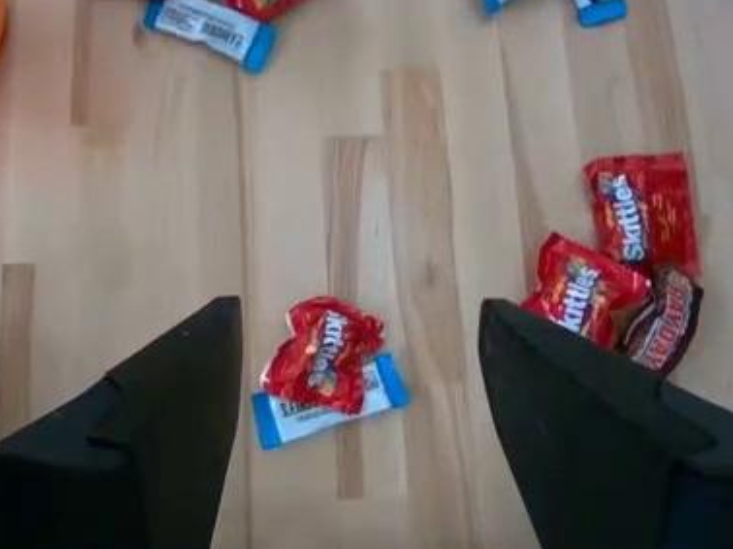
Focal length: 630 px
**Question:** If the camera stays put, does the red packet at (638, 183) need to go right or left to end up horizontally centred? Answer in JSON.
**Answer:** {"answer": "left"}

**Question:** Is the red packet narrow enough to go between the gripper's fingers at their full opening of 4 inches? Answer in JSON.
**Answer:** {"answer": true}

